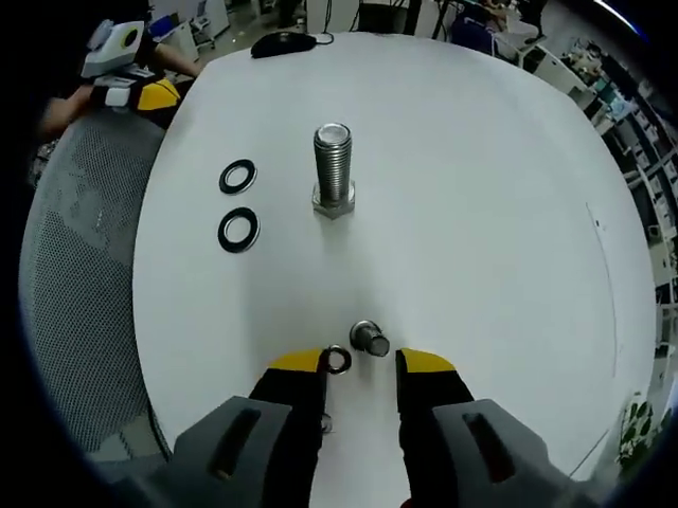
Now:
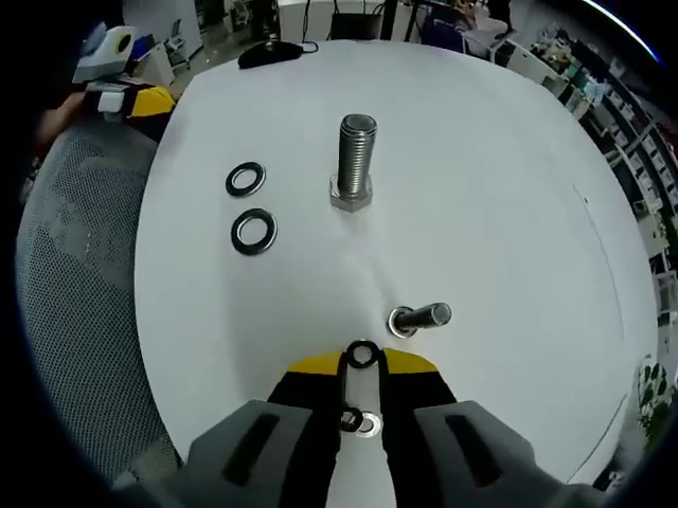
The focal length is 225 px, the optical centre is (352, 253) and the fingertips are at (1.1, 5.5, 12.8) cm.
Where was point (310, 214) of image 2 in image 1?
[293, 217]
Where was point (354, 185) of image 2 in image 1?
[333, 194]
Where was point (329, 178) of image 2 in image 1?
[314, 183]
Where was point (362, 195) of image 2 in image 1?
[343, 203]
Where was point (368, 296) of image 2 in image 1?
[342, 302]
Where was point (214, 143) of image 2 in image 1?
[215, 137]
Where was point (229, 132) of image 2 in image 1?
[230, 127]
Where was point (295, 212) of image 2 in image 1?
[278, 214]
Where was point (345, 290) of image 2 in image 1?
[318, 295]
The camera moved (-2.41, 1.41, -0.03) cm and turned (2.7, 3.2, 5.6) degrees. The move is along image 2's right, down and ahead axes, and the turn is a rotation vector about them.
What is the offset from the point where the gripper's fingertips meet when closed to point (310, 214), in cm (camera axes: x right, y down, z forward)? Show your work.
Match in image 1: (293, 217)
Lens distortion: small
With the camera's turn undone = (293, 217) rotated by (-2.7, -3.2, -5.6) degrees = (277, 234)
Disparity in x = 277 - 310 = -33 px
Pixels from centre = 277 - 352 = -75 px
Depth = (focal length · move right - pixels from centre · move ahead) / disparity = (225 · (-2.41) - (-75) · (-0.03)) / (-33) = (-542.25 - 2.25) / (-33) = -544.5 / (-33) = 16.5 cm
Right of the camera = (x - centre x) · depth / focal length = (310 - 352) · 16.5 / 225 = -3.1 cm
Down from the camera = (y - centre y) · depth / focal length = (214 - 253) · 16.5 / 225 = -2.9 cm
Offset = (right, down, depth) - fingertips = (-3.1, -2.9, 16.5) - (1.1, 5.5, 12.8) = (-4.2, -8.4, 3.7) cm
If I closed now, would that point be between the fingertips? no
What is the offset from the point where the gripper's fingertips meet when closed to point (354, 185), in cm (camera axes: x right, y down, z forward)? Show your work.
Match in image 1: (333, 194)
Lens distortion: small
With the camera's turn undone = (333, 194) rotated by (-2.7, -3.2, -5.6) degrees = (315, 208)
Disparity in x = 315 - 354 = -39 px
Pixels from centre = 315 - 352 = -37 px
Depth = (focal length · move right - pixels from centre · move ahead) / disparity = (225 · (-2.41) - (-37) · (-0.03)) / (-39) = (-542.25 - 1.11) / (-39) = -543.36 / (-39) = 13.9 cm
Right of the camera = (x - centre x) · depth / focal length = (354 - 352) · 13.9 / 225 = 0.1 cm
Down from the camera = (y - centre y) · depth / focal length = (185 - 253) · 13.9 / 225 = -4.2 cm
Offset = (right, down, depth) - fingertips = (0.1, -4.2, 13.9) - (1.1, 5.5, 12.8) = (-1.0, -9.7, 1.1) cm
If I closed now, would that point be between the fingertips? no
